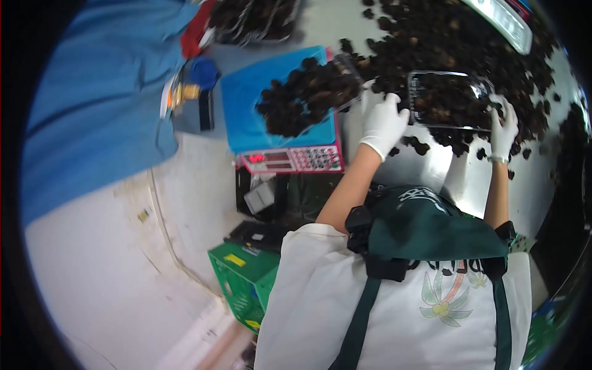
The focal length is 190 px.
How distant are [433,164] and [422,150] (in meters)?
0.05

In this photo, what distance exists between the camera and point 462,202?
41.9 cm

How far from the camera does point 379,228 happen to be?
0.673 ft

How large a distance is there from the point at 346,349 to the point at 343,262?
0.347ft

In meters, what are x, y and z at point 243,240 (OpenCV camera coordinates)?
(-0.356, 0.280, 0.943)

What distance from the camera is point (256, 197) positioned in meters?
1.49

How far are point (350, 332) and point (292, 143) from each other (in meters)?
0.39

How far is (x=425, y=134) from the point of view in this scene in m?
0.40

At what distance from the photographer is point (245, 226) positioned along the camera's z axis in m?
1.03

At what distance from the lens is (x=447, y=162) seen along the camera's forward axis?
39.1cm

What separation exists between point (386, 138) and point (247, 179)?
1.45 meters

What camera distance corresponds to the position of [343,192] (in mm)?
321

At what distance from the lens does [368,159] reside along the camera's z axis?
0.30 meters

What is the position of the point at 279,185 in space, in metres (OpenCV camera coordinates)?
(-0.208, -0.020, 1.295)

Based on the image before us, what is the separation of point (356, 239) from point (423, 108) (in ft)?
1.05

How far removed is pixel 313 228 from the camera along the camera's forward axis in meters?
0.32

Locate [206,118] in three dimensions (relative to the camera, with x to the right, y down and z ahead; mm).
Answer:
(-383, -257, 591)
